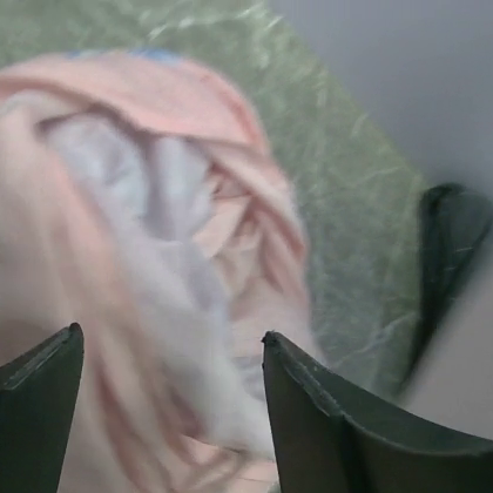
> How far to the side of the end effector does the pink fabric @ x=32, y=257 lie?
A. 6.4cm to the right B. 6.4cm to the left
B. 6.4cm to the left
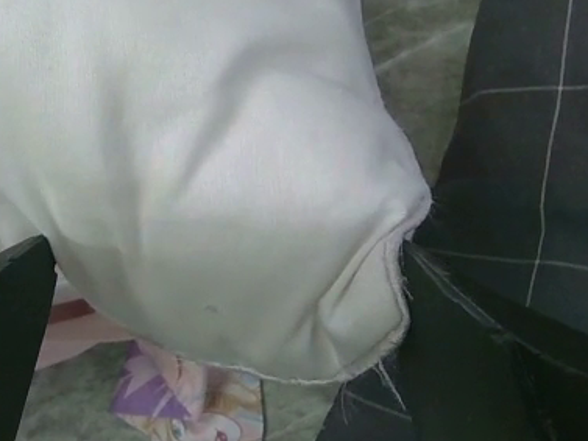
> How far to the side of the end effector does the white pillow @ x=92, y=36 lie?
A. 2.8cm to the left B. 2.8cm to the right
A. 2.8cm to the left
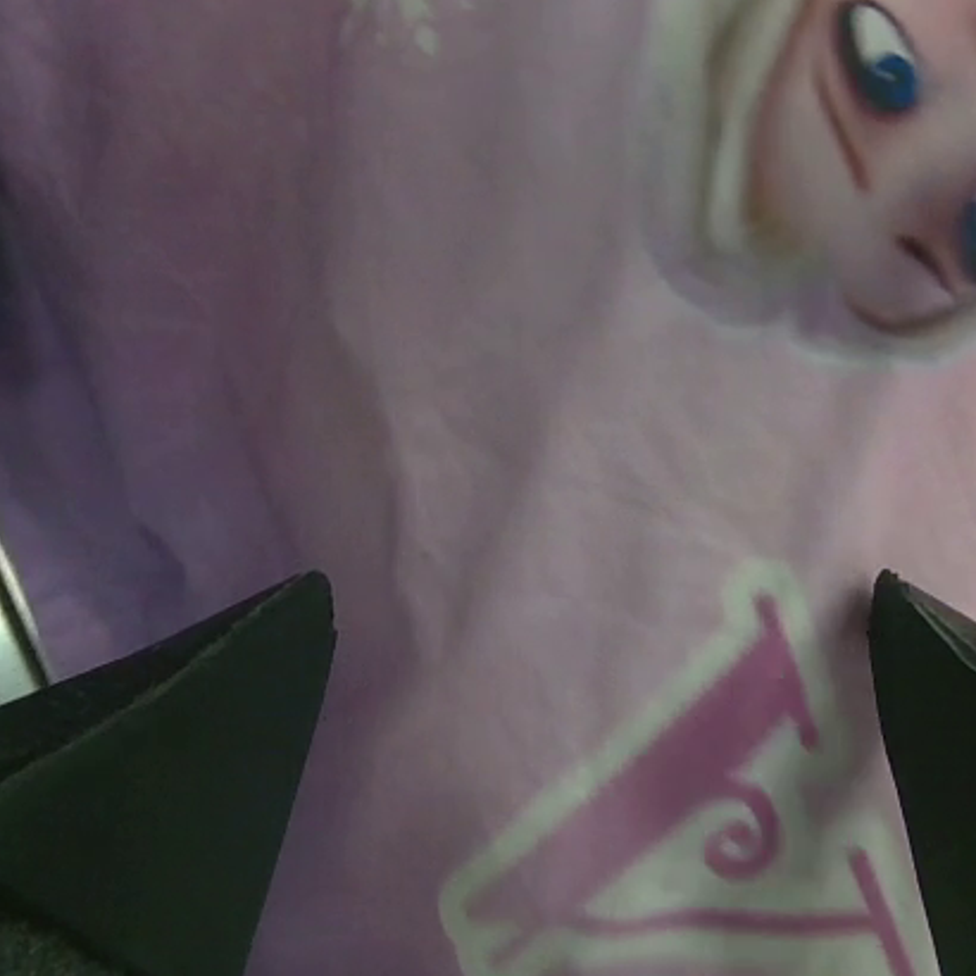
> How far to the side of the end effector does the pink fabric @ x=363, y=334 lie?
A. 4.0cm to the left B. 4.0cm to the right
A. 4.0cm to the left
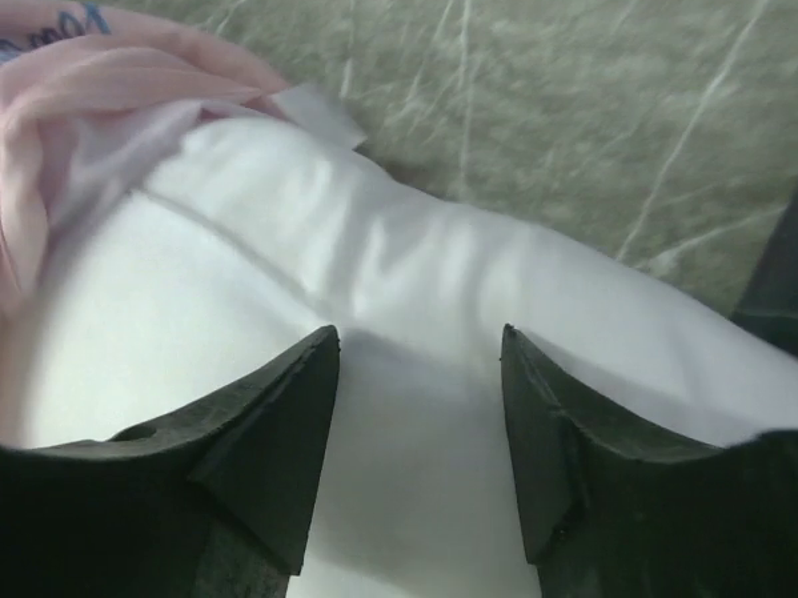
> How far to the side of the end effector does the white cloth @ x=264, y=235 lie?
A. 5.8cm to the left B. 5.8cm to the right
A. 5.8cm to the left
